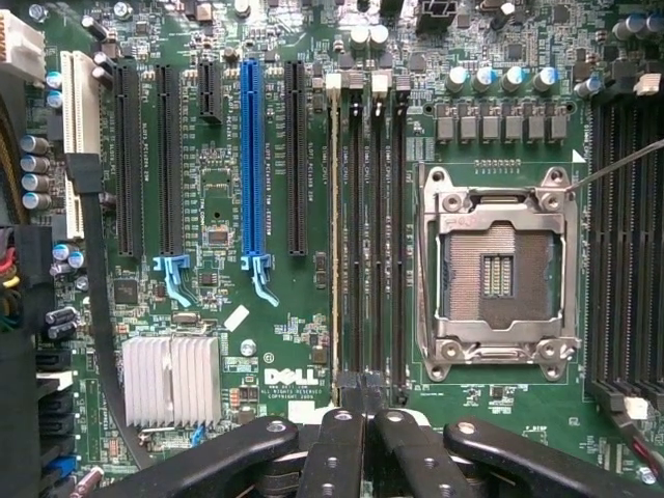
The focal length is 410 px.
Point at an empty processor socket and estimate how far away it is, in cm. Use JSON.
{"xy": [497, 272], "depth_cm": 19.6}
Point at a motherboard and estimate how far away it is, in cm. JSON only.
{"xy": [281, 311], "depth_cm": 20.3}
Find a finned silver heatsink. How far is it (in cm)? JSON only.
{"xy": [170, 380], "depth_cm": 19.9}
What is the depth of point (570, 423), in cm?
20.1
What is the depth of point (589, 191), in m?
0.195
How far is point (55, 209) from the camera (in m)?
0.204
